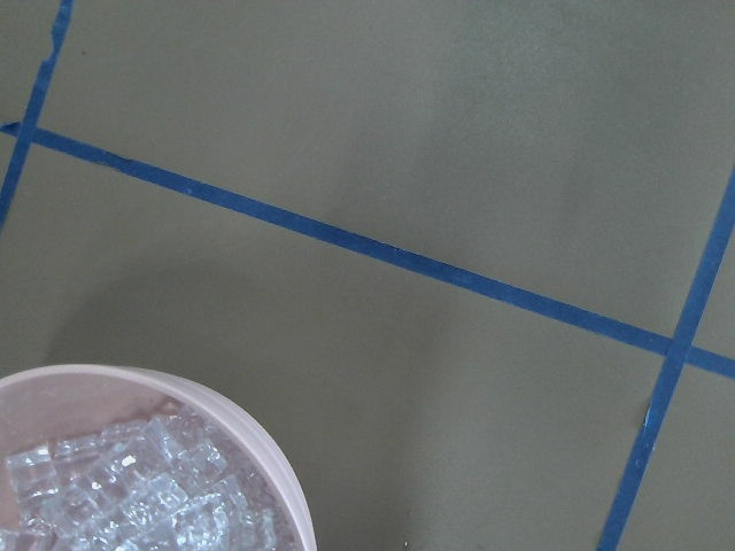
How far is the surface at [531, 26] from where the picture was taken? 29.6 centimeters
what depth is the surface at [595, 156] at 29.2 centimeters
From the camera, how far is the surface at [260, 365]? 31.2 centimeters
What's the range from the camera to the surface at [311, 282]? 30.9 centimeters
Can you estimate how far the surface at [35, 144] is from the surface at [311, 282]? 19.5 centimeters
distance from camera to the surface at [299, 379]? 30.9 centimeters
